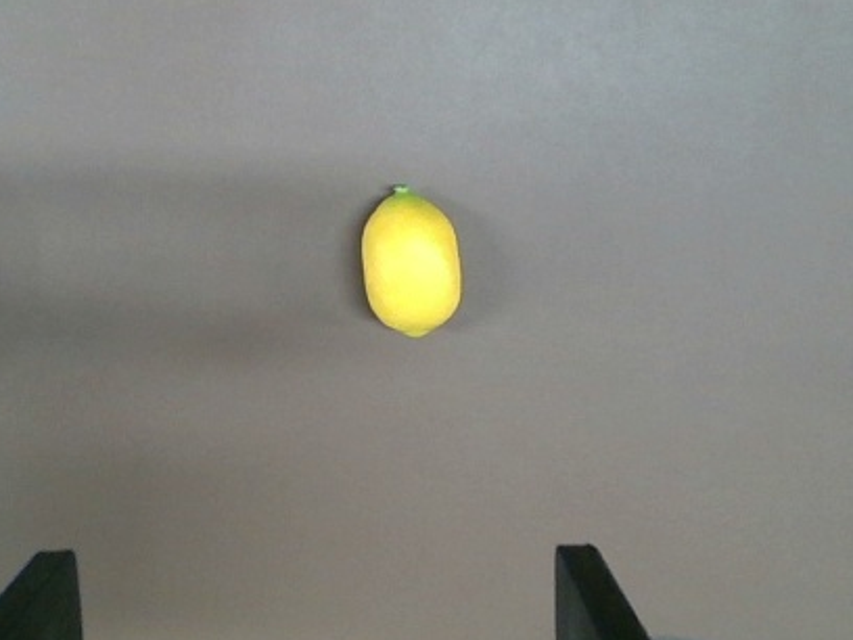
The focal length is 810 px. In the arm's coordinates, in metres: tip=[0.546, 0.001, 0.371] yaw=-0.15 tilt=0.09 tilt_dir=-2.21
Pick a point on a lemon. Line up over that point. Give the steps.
Lemon: pixel (412, 258)
Where the gripper would land: (372, 257)
Offset right in the picture ≈ 0.024 m
Offset up in the picture ≈ 0.002 m
Picture right, in the arm's axes = (cos(yaw), sin(yaw)) = (cos(-0.15), sin(-0.15)) = (0.989, -0.149)
Picture up, in the arm's axes = (-sin(yaw), cos(yaw)) = (0.149, 0.989)
Move = offset right × picture right + offset up × picture up = 0.024 × (0.989, -0.149) + 0.002 × (0.149, 0.989) = (0.024, -0.002) m
New position = tip + move = (0.546, 0.001) + (0.024, -0.002) = (0.570, -0.001) m
Distance to move = √(0.024² + (-0.002)²) = 0.024 m
Lined up before moving (within 0.02 m)? 0.024 ≥ 0.02, so no
